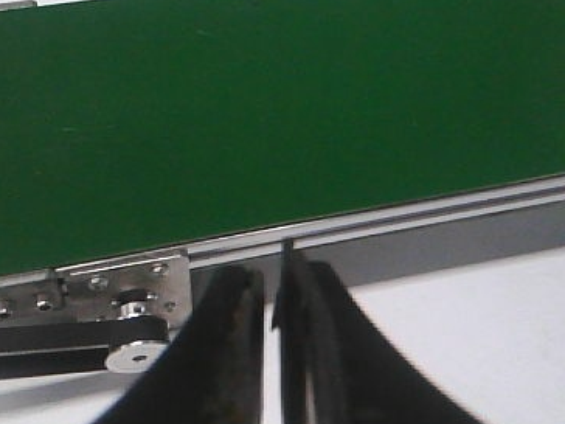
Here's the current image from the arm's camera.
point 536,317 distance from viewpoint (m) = 0.37
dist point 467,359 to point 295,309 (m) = 0.27
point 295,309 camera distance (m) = 0.11
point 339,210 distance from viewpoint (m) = 0.32
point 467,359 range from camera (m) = 0.36
